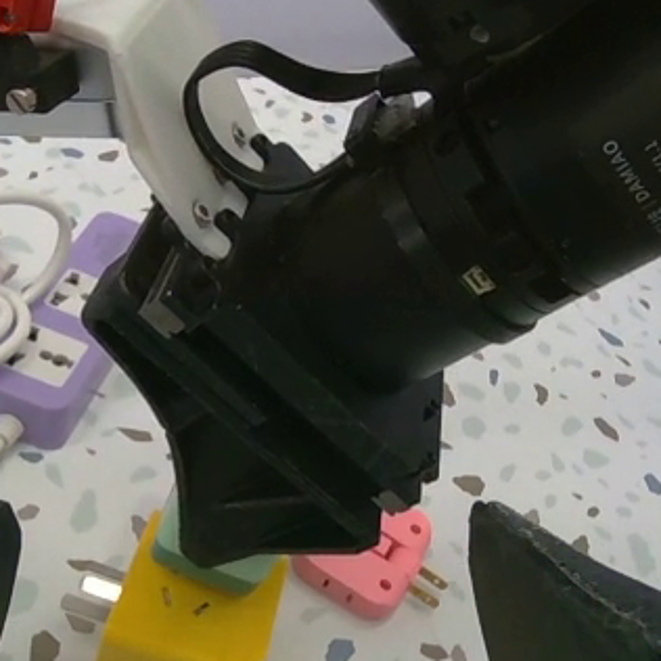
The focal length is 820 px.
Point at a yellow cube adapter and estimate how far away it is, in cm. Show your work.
Position in the image: (180, 659)
Edge pixels: (114, 603), (264, 658)
Apparent size = sqrt((264 - 114)^2 + (658 - 603)^2) = 160 px
True size: about 5.7 cm
Depth = focal length * true size / apparent size = 820 * 5.7 / 160 = 29.2 cm
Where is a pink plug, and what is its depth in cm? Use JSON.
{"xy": [371, 582], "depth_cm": 37.8}
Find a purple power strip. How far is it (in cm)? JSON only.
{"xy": [47, 388], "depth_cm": 38.4}
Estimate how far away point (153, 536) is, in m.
0.312
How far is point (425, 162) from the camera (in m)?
0.168
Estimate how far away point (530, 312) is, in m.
0.179
